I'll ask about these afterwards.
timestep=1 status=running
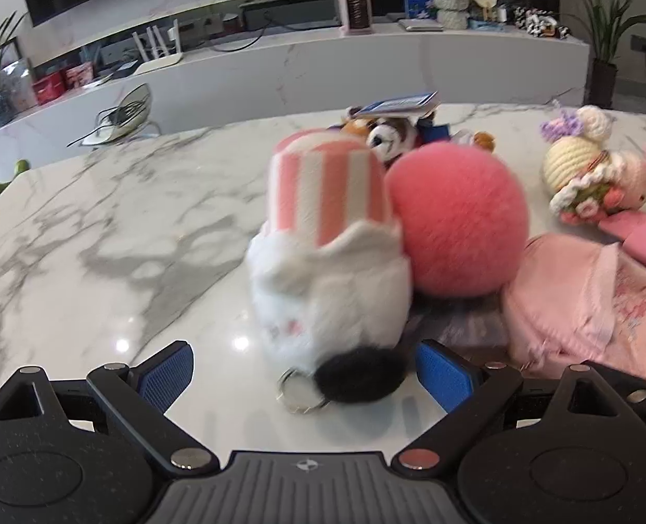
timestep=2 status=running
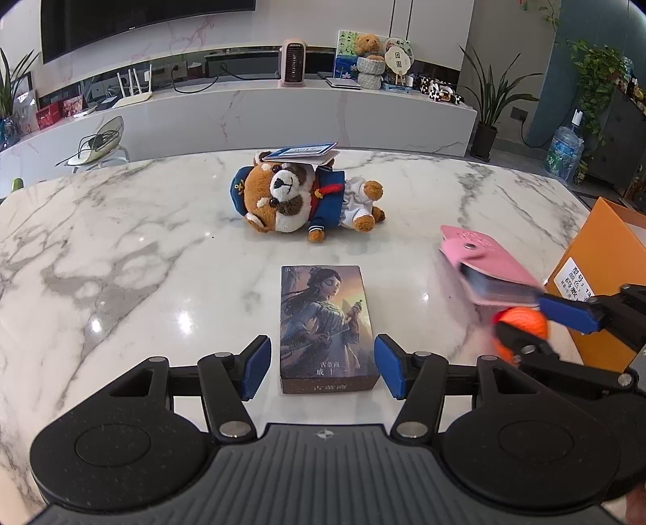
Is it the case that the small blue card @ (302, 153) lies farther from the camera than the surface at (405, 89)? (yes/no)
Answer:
no
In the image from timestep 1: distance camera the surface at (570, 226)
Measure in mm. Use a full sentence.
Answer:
Seen from the camera, the surface at (570, 226) lies at a depth of 249 mm.
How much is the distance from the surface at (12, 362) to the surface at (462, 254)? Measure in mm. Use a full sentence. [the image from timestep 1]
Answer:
The distance from the surface at (12, 362) to the surface at (462, 254) is 303 mm.
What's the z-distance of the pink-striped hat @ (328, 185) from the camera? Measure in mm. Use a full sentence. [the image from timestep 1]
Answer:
The range from the camera to the pink-striped hat @ (328, 185) is 149 mm.
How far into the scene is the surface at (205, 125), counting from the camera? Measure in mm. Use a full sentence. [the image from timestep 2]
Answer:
In camera coordinates, the surface at (205, 125) has a depth of 1175 mm.
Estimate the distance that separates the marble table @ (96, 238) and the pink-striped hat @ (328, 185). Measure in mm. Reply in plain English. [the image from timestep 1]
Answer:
Straight-line distance, the marble table @ (96, 238) to the pink-striped hat @ (328, 185): 260 mm.
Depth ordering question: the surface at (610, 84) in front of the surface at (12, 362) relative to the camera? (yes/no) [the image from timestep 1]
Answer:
no
